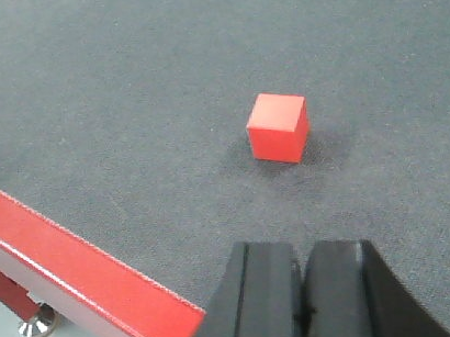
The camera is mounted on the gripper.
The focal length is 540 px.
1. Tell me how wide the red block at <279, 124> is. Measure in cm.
~4 cm
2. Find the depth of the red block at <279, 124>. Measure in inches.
~14 in
